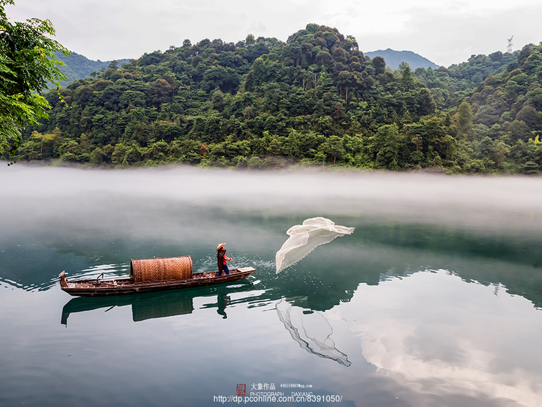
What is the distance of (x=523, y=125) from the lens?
2550 inches

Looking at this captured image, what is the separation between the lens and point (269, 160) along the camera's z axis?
73.3m

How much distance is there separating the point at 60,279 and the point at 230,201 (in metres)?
35.0

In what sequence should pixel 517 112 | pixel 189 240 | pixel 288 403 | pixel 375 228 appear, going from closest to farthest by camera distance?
pixel 288 403
pixel 189 240
pixel 375 228
pixel 517 112

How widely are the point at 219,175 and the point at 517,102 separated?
2662 inches

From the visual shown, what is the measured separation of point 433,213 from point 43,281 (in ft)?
124

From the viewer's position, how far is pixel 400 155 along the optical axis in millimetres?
66904

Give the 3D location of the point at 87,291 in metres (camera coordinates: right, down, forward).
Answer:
(-7.23, 3.45, 12.65)

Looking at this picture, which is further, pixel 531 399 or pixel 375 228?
pixel 375 228

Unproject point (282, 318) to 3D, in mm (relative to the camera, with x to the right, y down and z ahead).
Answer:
(433, 4200, 11701)

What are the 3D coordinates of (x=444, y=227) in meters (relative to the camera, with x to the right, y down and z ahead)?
(16.19, 2.24, 29.74)

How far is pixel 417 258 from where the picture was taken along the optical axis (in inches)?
794

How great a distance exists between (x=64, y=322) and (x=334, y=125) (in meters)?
72.2

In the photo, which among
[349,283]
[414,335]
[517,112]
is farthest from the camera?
[517,112]

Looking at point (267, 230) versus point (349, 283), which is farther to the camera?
point (267, 230)

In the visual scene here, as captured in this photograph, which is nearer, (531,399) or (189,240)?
(531,399)

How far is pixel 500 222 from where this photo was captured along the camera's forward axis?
106 feet

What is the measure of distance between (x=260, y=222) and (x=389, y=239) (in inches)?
470

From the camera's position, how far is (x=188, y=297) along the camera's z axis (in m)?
13.7

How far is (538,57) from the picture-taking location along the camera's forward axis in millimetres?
73282

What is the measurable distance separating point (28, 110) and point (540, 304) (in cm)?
2022

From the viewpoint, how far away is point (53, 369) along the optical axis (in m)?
8.52

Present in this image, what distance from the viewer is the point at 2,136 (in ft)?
36.3
